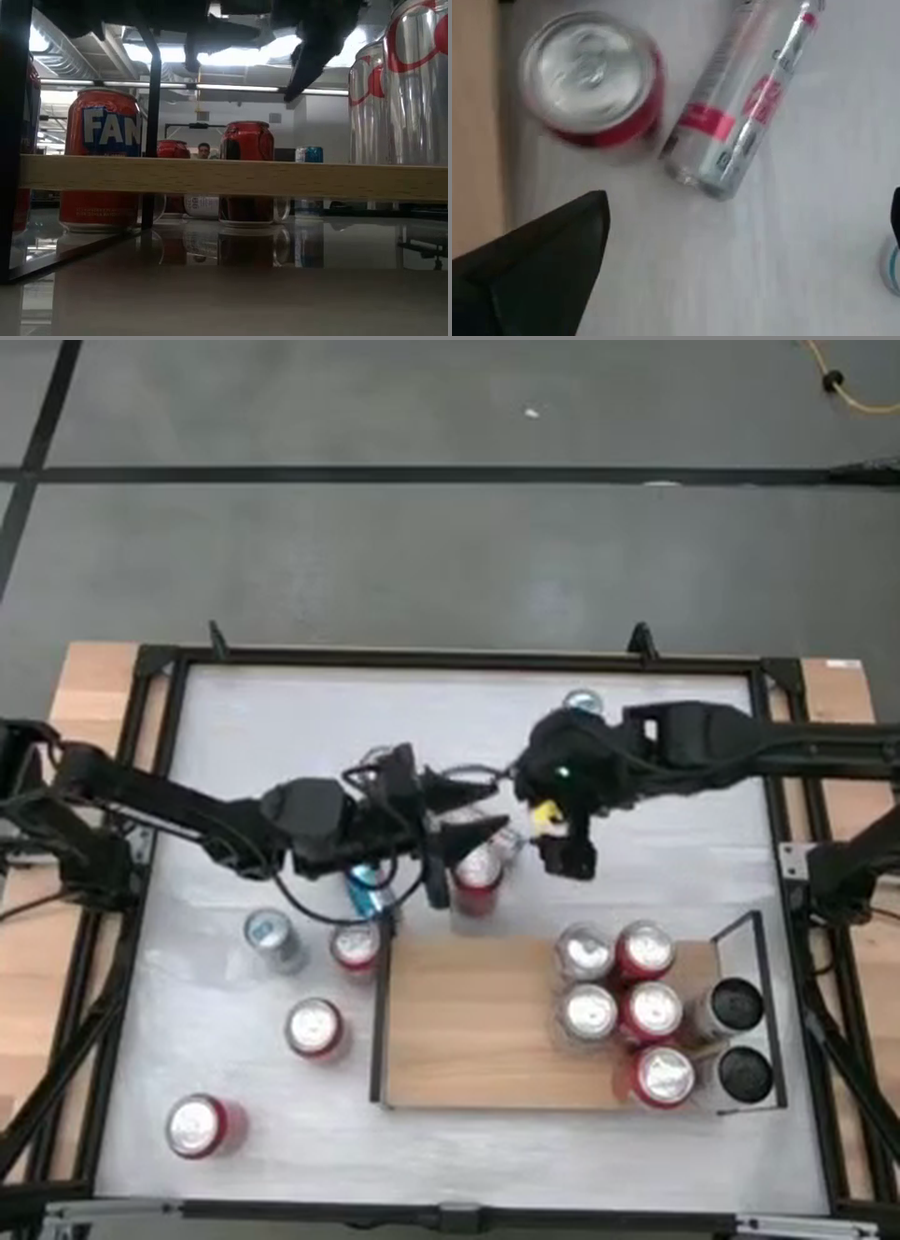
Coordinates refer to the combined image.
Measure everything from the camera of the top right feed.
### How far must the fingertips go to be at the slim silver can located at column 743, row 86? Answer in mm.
About 144 mm

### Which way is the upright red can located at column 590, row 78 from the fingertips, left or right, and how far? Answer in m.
0.063 m to the left

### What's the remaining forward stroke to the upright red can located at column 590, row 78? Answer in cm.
About 7.0 cm

